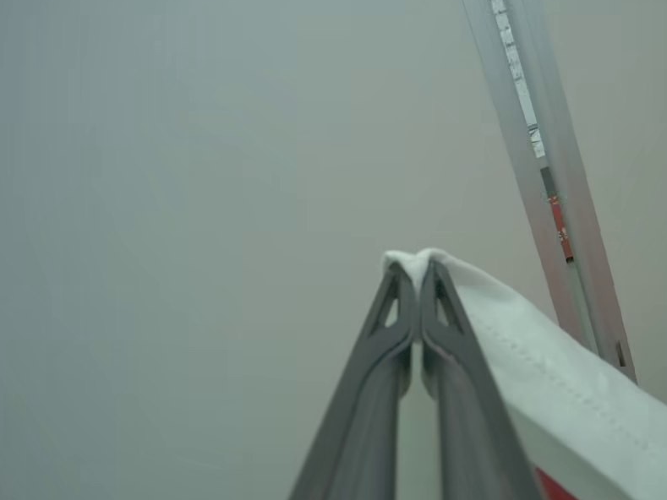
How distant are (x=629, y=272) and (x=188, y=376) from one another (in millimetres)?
573

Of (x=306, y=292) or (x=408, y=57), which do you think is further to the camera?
(x=306, y=292)

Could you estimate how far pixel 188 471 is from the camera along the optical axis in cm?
59.2

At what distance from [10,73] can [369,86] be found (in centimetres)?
42.7

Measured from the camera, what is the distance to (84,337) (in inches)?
22.86

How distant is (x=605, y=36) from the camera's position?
42.5 cm

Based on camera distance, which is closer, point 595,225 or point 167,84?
point 595,225

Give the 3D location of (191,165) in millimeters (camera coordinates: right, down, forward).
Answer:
(-166, -100, 525)

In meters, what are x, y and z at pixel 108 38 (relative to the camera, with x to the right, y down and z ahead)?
(-0.257, -0.245, 0.517)

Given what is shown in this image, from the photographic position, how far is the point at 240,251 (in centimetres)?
53.1

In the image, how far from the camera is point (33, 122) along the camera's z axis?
1.792ft

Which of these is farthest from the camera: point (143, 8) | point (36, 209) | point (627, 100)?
point (36, 209)

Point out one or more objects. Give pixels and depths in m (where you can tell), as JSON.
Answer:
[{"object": "garment", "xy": [609, 435]}, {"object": "post", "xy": [541, 171], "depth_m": 0.463}]

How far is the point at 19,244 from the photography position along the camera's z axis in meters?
0.57

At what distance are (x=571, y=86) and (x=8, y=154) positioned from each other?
681 millimetres

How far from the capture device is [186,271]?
0.55 metres

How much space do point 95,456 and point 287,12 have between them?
63.0cm

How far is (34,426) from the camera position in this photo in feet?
2.02
